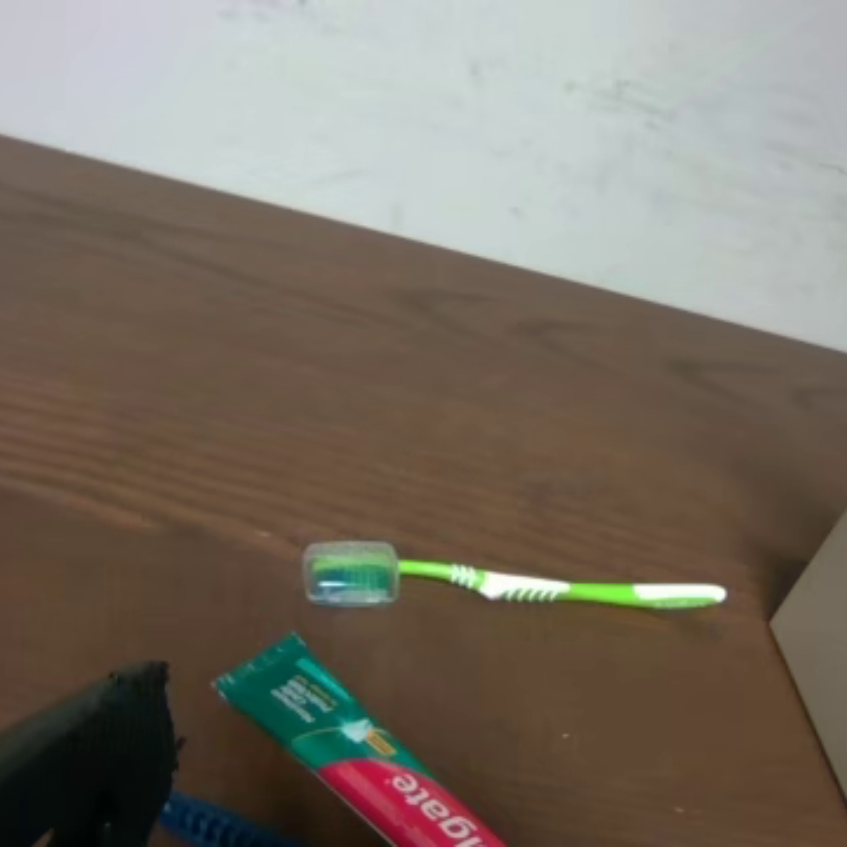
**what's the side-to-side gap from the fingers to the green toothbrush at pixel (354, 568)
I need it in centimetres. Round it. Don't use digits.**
left seven centimetres

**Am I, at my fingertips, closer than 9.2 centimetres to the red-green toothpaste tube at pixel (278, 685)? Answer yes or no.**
no

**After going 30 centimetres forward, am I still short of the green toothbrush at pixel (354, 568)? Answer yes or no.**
no

